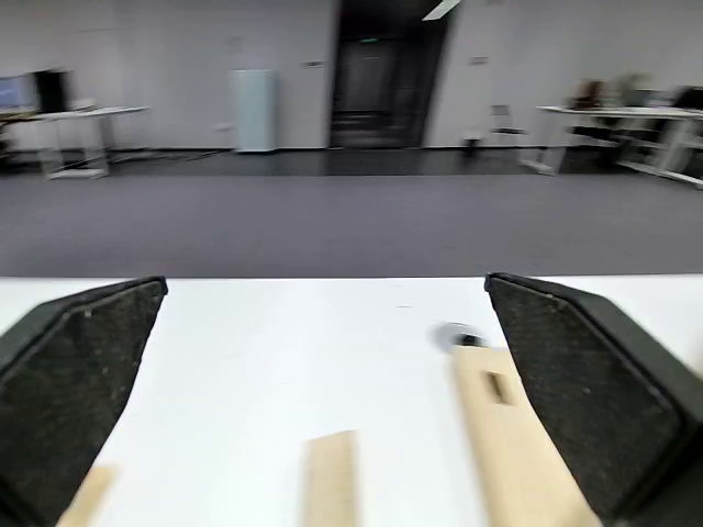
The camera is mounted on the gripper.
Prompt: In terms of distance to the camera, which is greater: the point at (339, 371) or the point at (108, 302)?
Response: the point at (339, 371)

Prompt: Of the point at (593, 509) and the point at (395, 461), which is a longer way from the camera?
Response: the point at (395, 461)

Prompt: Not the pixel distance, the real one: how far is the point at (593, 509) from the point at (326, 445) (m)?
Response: 0.234 m

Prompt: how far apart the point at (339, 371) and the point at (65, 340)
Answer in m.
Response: 0.294 m

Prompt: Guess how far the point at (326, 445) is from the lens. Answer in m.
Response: 0.267 m

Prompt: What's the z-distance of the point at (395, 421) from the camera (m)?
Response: 0.285 m

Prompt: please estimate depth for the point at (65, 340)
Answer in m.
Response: 0.062 m

